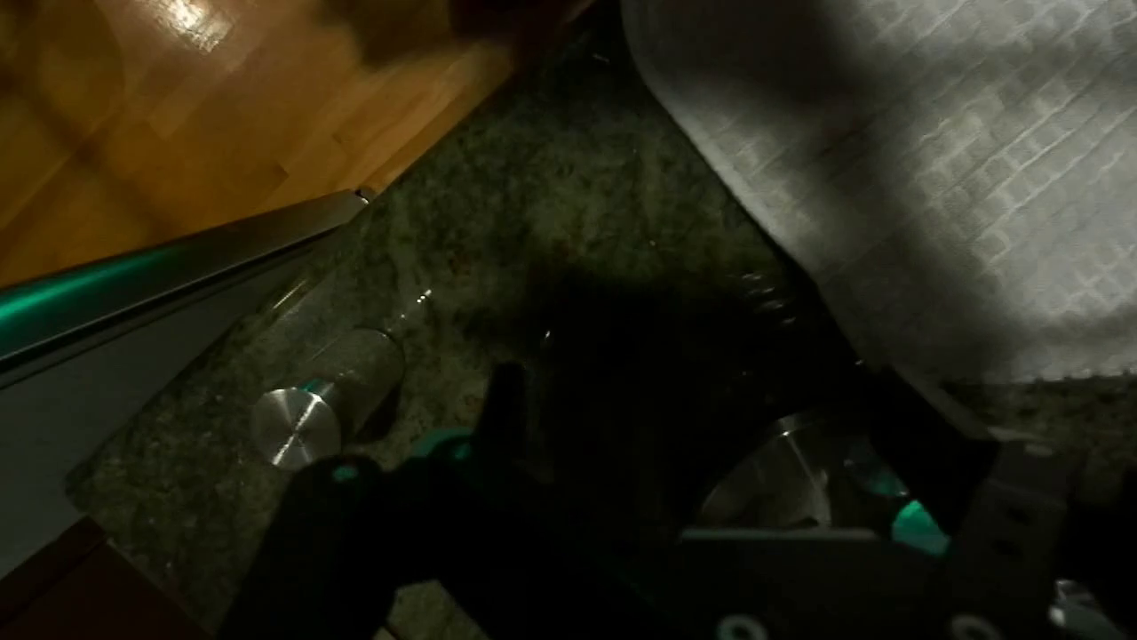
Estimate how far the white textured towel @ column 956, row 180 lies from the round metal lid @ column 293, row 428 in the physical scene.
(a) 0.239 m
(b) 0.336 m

b

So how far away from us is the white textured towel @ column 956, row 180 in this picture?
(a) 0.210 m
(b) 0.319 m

b

